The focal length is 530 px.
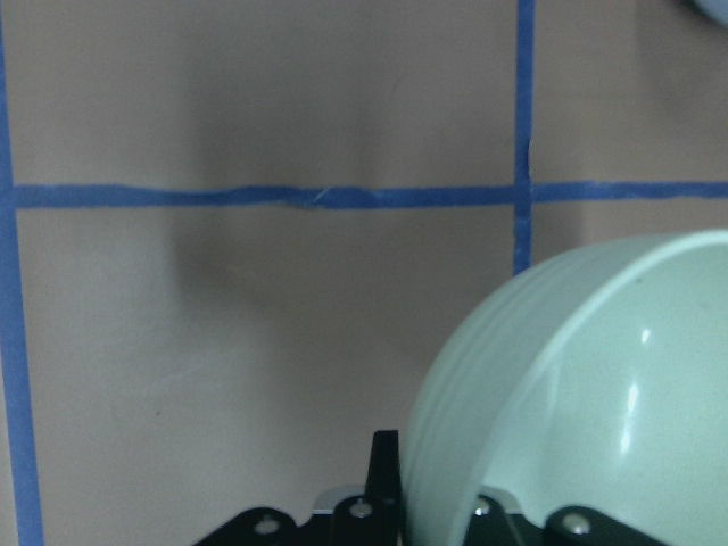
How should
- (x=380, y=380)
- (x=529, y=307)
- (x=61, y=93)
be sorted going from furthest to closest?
(x=380, y=380) > (x=61, y=93) > (x=529, y=307)

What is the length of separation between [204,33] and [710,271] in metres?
0.213

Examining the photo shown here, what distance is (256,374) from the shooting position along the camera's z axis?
25.3cm

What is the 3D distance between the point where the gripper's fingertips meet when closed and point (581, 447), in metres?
0.063

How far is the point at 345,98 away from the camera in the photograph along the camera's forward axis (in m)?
0.249

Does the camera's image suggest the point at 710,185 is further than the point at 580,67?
Yes

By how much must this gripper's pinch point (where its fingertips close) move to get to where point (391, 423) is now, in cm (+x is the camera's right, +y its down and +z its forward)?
(0.0, 2.0, 11.4)

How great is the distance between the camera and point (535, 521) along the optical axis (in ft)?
0.568

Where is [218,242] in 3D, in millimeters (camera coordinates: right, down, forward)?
(-68, -15, 242)

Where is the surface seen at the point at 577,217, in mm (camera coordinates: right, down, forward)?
(115, -31, 289)

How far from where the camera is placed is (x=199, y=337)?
24.4 cm

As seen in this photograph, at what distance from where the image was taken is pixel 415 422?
0.434ft

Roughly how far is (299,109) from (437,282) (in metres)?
0.109

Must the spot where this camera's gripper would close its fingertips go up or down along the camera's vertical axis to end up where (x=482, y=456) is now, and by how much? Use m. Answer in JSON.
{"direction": "up", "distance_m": 0.022}

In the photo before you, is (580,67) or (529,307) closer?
(529,307)

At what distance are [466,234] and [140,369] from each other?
170mm

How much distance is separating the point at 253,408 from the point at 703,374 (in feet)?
0.613

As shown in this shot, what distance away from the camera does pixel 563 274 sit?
127mm

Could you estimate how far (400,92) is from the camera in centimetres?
25.5

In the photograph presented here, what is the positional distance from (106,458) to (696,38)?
1.237ft

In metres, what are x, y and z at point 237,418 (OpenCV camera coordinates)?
(-0.062, 0.069, 0.253)

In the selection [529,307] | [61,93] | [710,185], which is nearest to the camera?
[529,307]

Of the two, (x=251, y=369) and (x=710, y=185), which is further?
(x=710, y=185)

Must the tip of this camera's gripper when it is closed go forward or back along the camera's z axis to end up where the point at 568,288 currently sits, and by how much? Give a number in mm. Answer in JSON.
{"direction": "back", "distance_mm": 42}

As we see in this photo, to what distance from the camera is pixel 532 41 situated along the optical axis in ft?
0.885

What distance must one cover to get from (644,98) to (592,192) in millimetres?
60

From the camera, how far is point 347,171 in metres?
0.253
